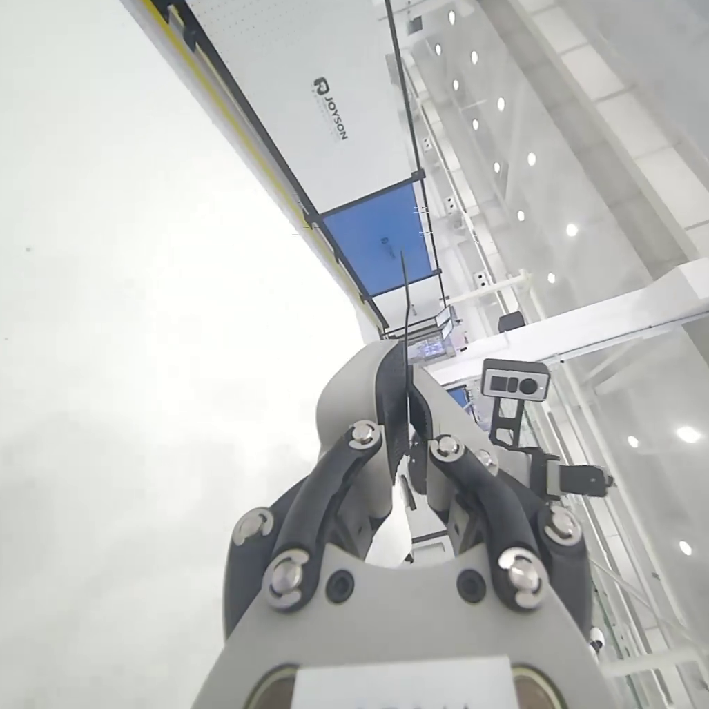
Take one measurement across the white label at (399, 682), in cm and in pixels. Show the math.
Actual span ~ 3.5 cm
Edge pixels: (295, 682), (512, 682)
Span in the image = 512 - 295 = 217 px
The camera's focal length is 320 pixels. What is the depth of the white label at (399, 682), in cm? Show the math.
Depth = focal length * actual span / span in the image = 320 * 3.5 / 217 = 5.2 cm
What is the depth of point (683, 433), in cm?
321.1
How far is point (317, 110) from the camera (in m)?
1.88
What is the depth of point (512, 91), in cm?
435.9
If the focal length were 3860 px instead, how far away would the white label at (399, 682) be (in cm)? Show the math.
Depth = focal length * actual span / span in the image = 3860 * 3.5 / 217 = 62.3 cm
